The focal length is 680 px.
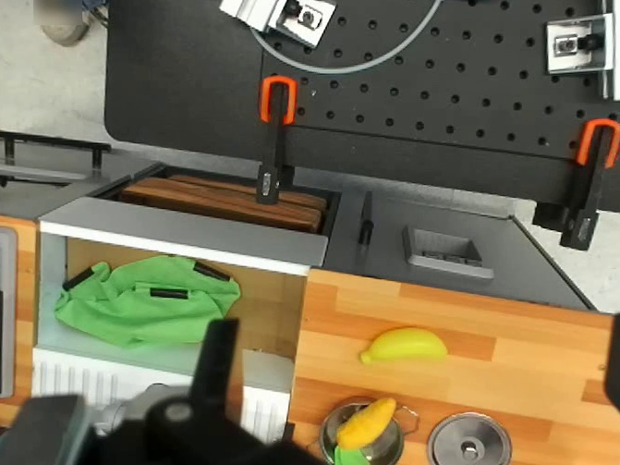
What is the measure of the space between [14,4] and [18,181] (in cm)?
50.8

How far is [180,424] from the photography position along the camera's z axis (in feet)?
0.355

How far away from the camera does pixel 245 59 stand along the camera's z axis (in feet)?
1.955

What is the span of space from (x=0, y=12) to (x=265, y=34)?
0.968 m

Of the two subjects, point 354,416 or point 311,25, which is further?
point 354,416

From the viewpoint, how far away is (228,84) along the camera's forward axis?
602mm

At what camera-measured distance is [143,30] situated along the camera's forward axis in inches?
23.70

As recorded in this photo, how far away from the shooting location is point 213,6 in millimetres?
591

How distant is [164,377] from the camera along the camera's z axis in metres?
0.830

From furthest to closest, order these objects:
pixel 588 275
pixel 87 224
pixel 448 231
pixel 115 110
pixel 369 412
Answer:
pixel 588 275, pixel 448 231, pixel 87 224, pixel 369 412, pixel 115 110

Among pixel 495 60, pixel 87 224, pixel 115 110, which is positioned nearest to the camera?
pixel 495 60

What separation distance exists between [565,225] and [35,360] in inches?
25.76

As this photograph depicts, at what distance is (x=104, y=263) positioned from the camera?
0.895 meters

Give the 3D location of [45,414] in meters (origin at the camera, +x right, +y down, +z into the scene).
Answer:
(-0.042, 0.029, 0.108)

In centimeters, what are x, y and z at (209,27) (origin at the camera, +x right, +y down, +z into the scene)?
(-8.7, -17.6, 59.4)

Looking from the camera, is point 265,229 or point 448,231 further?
point 448,231

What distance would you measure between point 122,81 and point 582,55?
1.279 feet

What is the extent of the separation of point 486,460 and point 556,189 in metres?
0.361

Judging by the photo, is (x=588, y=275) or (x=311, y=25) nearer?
(x=311, y=25)

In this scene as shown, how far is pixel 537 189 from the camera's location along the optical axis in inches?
22.83

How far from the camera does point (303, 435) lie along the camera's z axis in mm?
804

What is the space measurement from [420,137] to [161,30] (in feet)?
0.800

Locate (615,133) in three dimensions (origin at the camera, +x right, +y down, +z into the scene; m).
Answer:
(0.244, -0.079, 0.545)
